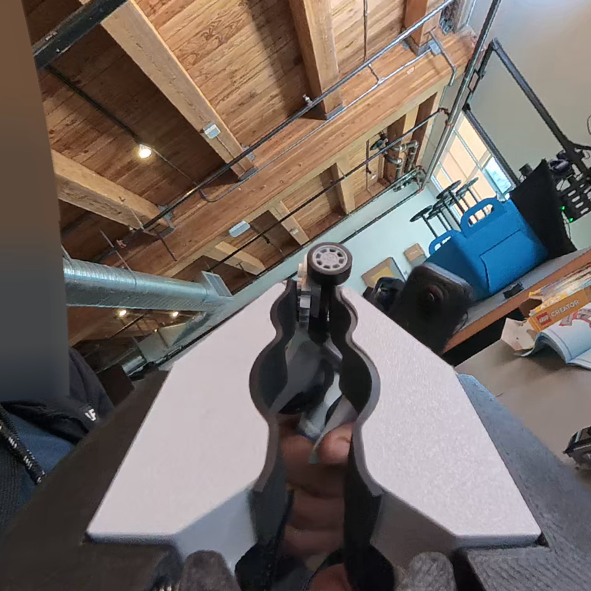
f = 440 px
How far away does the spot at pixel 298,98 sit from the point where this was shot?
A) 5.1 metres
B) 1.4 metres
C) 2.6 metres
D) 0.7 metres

A

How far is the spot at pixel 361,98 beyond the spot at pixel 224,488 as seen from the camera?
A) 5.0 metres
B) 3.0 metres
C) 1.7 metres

A

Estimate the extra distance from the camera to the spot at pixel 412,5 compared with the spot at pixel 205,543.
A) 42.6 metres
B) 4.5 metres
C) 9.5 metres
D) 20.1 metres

B

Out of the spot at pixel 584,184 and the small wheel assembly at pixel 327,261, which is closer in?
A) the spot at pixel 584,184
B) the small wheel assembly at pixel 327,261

B

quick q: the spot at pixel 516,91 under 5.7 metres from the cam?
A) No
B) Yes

B

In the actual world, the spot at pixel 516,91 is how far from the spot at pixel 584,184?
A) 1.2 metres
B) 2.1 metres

B

